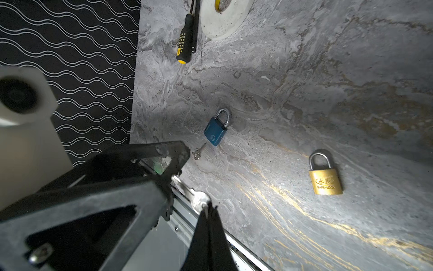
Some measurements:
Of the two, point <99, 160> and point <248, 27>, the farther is point <248, 27>.
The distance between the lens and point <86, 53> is 51 centimetres.
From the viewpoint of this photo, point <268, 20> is 22 centimetres away.
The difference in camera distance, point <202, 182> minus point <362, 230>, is 16 centimetres.
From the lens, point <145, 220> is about 7 centimetres away.
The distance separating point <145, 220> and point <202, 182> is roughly 24 centimetres.
